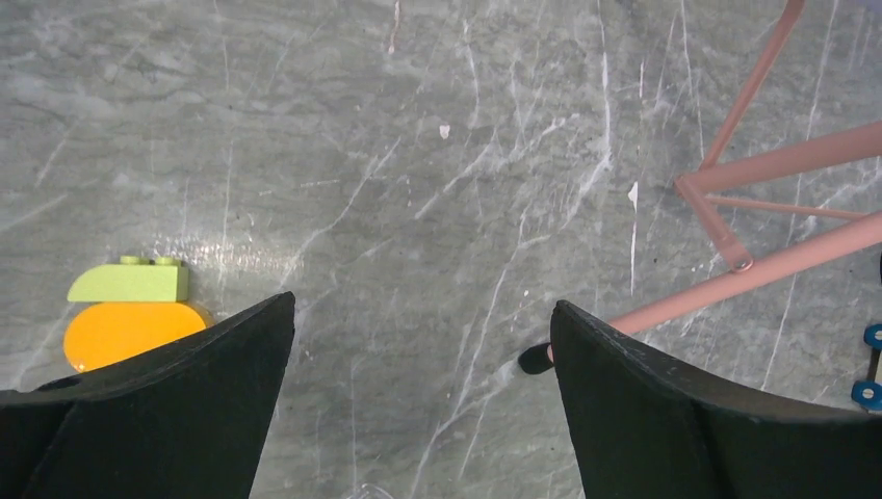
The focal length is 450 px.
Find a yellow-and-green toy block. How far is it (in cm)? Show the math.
Location: (133, 280)
Edges: (128, 256), (128, 301)
Apparent size = 301 - 256 = 45 px
True size: about 2.4 cm
Depth = focal length * true size / apparent size = 450 * 2.4 / 45 = 24.0 cm
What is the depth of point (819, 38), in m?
0.491
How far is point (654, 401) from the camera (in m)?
0.077
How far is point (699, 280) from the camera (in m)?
0.403
